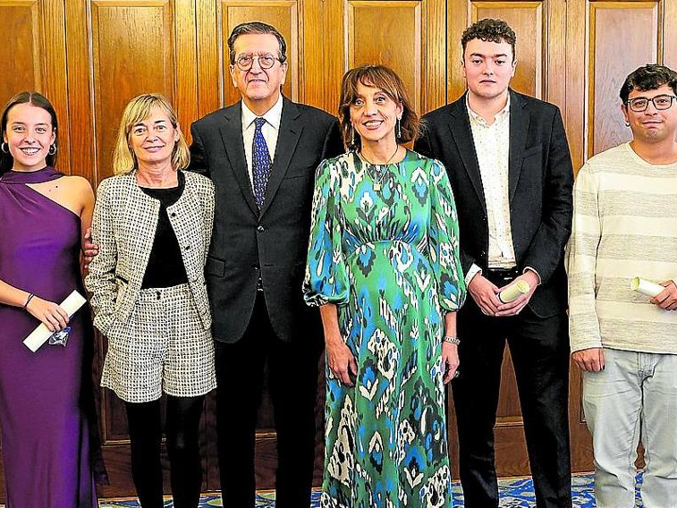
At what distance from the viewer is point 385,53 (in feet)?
11.3

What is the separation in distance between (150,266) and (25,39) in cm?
125

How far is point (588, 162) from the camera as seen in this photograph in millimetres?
2774

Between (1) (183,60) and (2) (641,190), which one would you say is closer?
(2) (641,190)

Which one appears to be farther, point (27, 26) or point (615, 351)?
point (27, 26)

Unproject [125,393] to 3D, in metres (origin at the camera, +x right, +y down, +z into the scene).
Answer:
(-0.63, 0.41, 2.59)

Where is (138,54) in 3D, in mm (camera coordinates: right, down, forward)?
(-762, -761, 3347)

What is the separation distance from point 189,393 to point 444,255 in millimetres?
866

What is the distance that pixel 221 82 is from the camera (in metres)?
3.39

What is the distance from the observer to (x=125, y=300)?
2586mm

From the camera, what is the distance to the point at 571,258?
2.77 metres

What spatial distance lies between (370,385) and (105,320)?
2.69 ft

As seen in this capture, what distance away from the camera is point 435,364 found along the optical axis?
2559 mm

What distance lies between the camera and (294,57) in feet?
11.2

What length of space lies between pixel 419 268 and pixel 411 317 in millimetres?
145

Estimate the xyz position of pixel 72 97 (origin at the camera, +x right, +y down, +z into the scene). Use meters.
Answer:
(-1.01, -0.59, 3.33)

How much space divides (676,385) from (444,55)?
5.14ft

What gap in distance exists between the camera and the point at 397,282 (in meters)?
2.51

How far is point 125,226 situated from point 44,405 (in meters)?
0.63

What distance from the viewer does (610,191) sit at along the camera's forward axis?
270 centimetres
